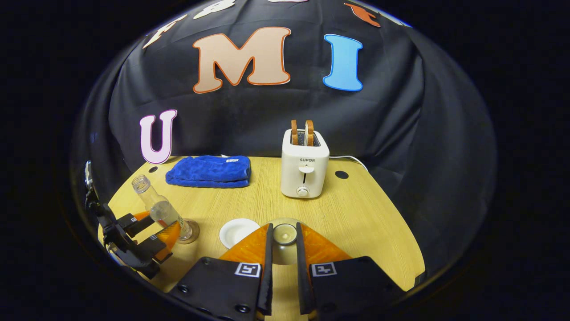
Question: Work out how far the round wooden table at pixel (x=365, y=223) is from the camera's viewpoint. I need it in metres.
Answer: Approximately 0.320 metres.

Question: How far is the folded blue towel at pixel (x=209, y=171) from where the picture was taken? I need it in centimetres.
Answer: It's roughly 48.7 centimetres from the lens.

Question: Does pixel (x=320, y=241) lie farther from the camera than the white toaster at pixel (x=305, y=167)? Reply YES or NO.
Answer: NO

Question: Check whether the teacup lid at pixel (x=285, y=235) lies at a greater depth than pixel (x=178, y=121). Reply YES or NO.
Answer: NO

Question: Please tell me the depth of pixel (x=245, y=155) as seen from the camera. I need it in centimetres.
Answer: 66.2 centimetres.

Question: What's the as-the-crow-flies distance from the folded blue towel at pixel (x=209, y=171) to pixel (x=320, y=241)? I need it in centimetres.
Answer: About 50.0 centimetres apart.

